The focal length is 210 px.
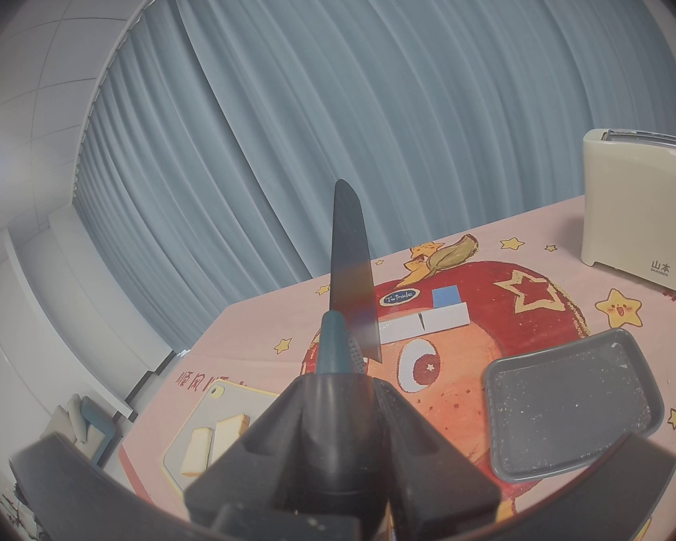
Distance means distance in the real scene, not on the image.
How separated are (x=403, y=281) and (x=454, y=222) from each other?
0.67m

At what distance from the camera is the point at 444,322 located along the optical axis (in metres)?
0.22

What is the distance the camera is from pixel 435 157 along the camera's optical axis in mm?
720

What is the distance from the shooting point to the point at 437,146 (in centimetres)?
69.4

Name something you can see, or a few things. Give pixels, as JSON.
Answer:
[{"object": "cream toaster", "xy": [654, 213]}]

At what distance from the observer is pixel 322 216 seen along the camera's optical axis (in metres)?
0.96

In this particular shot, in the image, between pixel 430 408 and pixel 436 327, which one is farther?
pixel 436 327

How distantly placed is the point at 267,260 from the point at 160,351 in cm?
292.3

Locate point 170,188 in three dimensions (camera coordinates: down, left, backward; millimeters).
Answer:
(-531, 1086, -1088)

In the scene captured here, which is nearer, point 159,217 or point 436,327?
point 436,327

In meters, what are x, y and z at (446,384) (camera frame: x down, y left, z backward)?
(0.111, -0.105, -0.172)

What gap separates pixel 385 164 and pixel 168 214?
147.2 centimetres

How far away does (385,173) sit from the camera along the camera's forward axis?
31.91 inches

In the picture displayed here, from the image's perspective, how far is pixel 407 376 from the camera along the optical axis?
0.661ft

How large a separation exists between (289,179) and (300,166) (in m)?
0.10

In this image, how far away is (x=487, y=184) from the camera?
2.349 feet

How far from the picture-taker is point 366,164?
807 mm

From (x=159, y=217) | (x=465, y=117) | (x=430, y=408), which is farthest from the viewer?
(x=159, y=217)
